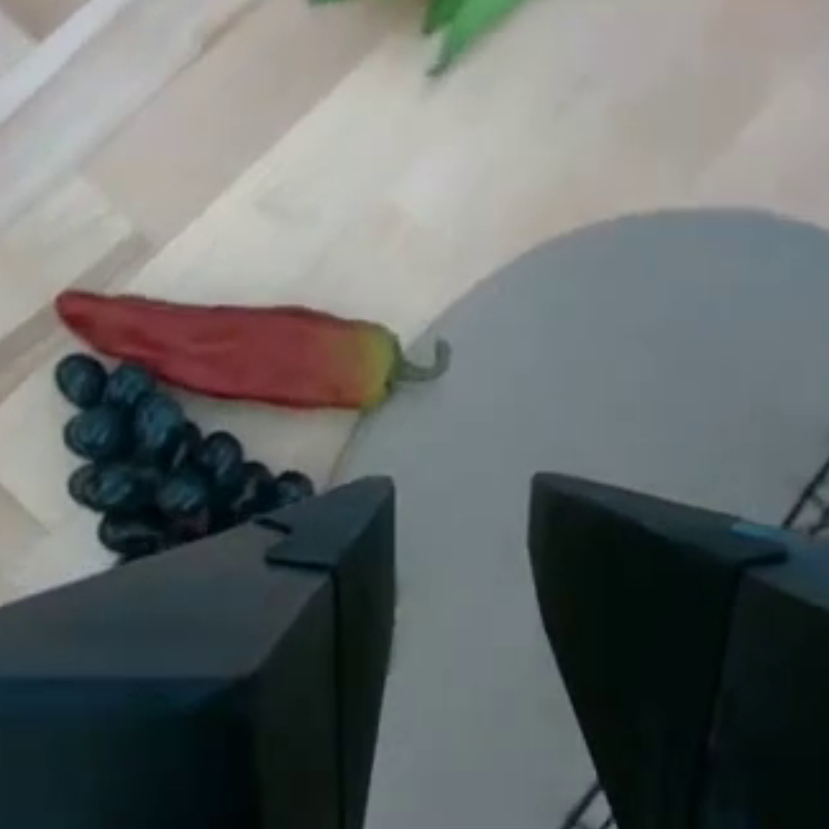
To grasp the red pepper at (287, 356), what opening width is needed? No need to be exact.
approx. 3 cm
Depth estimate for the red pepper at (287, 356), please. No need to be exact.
approx. 30 cm
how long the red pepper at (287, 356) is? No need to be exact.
approx. 14 cm
